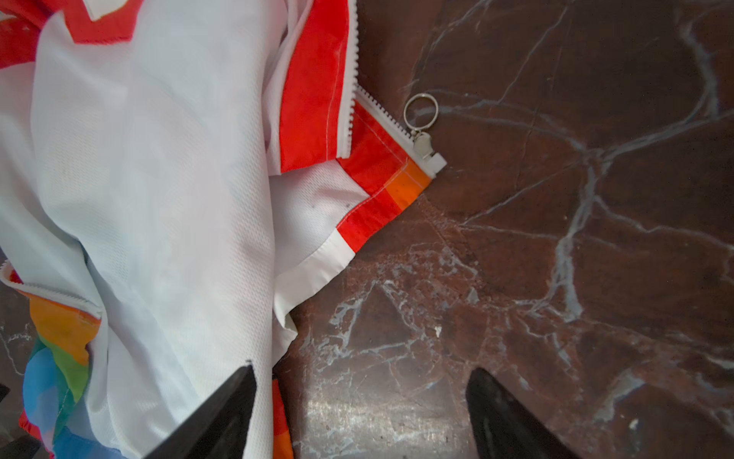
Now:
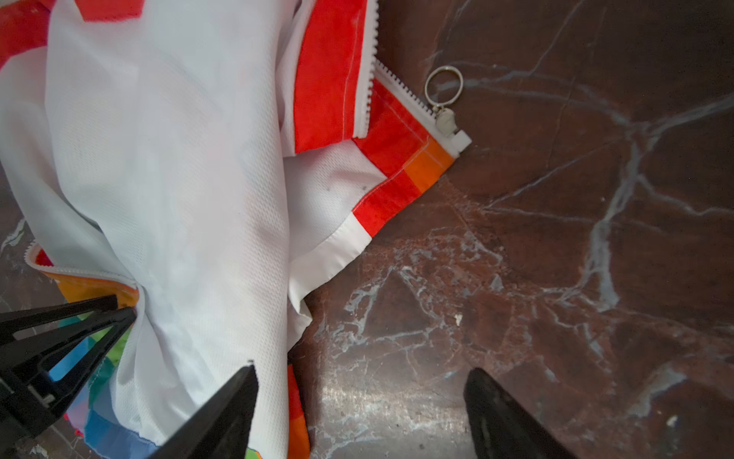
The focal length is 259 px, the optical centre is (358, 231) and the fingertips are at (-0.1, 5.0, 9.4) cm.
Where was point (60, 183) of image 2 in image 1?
[40, 198]
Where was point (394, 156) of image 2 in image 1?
[375, 176]
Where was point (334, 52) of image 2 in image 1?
[318, 80]
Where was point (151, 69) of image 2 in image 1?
[139, 89]
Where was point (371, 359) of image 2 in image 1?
[355, 372]
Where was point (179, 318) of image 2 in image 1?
[163, 334]
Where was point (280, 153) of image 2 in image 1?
[266, 173]
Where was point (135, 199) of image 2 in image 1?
[119, 215]
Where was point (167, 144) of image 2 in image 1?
[154, 162]
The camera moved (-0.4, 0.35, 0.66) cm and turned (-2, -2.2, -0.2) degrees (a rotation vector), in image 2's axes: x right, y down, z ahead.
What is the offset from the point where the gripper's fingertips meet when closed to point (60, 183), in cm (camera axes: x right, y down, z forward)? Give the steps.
Same point in image 1: (40, 198)
Lens distortion: small
Without the rotation = (40, 198) rotated by (2, 2.2, 0.2) degrees = (62, 189)
Parallax in y = 189 - 183 = 6 px, too small to triangulate
Estimated depth ≈ 18.7 cm
Right of the camera ≈ -21.5 cm
Down from the camera ≈ -3.3 cm
From the fingertips = (right, down, depth) - fingertips = (-21.5, -3.3, 18.7) - (-0.1, 5.0, 9.4) = (-21.4, -8.3, 9.3) cm
Between the fingers? no
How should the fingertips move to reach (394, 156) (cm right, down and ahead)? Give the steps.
Same point in image 1: (375, 176)
Lens distortion: small, but non-square pixels can throw off triangulation
Estimated depth ≈ 15.7 cm
Right of the camera ≈ 2.2 cm
Down from the camera ≈ -4.2 cm
From the fingertips = (right, down, depth) - fingertips = (2.2, -4.2, 15.7) - (-0.1, 5.0, 9.4) = (2.3, -9.2, 6.3) cm
Between the fingers? no
